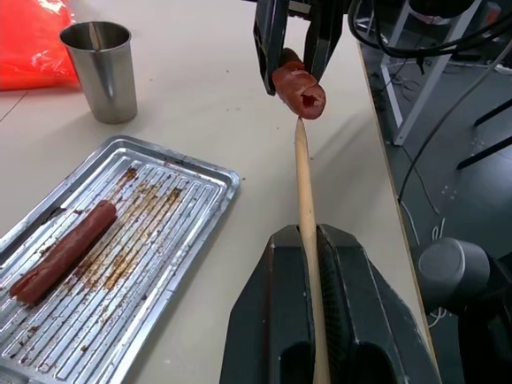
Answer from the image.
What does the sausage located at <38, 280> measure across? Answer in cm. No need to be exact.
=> 2 cm
